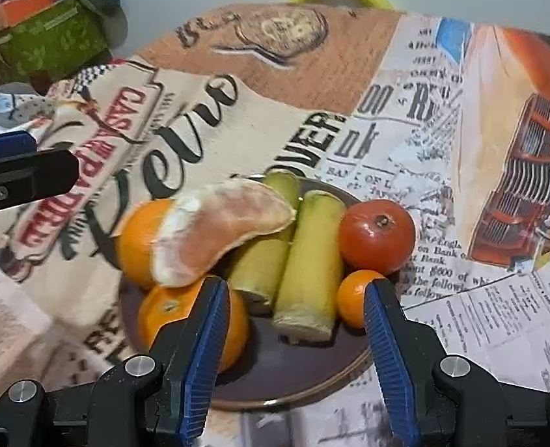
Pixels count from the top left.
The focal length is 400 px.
Find which of pixel x=46, y=226 and pixel x=384, y=116 lies farther from the camera. pixel x=384, y=116
Does the photo show a peeled pomelo wedge? (Y/N) Y
Can the camera see the dark round plate right now? (Y/N) Y
Locate a red tomato with one point. x=377, y=235
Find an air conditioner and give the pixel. I can't answer that: there isn't an air conditioner in the photo.
distance from camera to pixel x=232, y=221? (Unit: cm) No need to be exact. 25 centimeters
